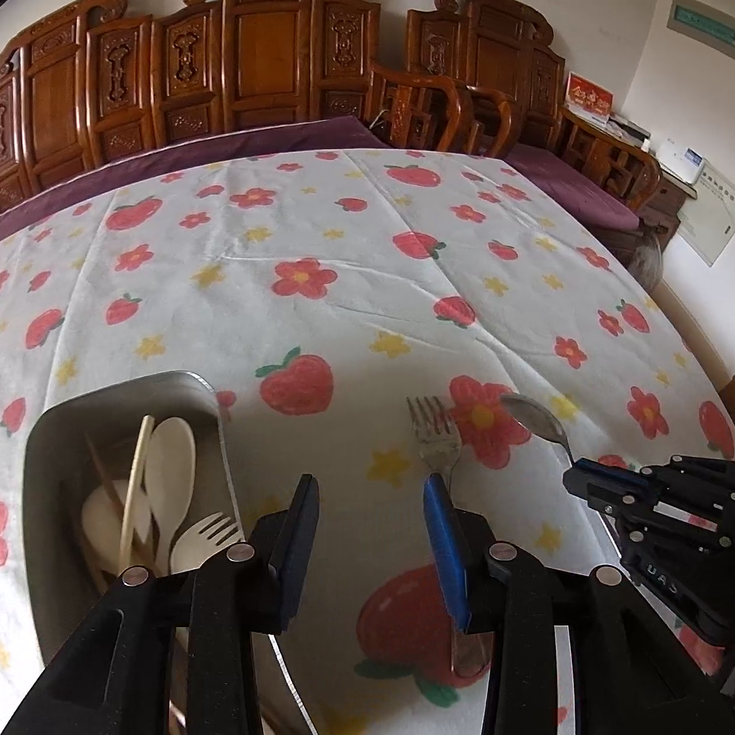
I need the width of the fork at (x=436, y=430). Answer in a sentence.
The fork at (x=436, y=430) is approximately 2.8 centimetres in width.
Where along the depth axis is the fork at (x=436, y=430), counting from the camera? Answer in a sentence.
The fork at (x=436, y=430) has a depth from the camera of 22.2 centimetres.
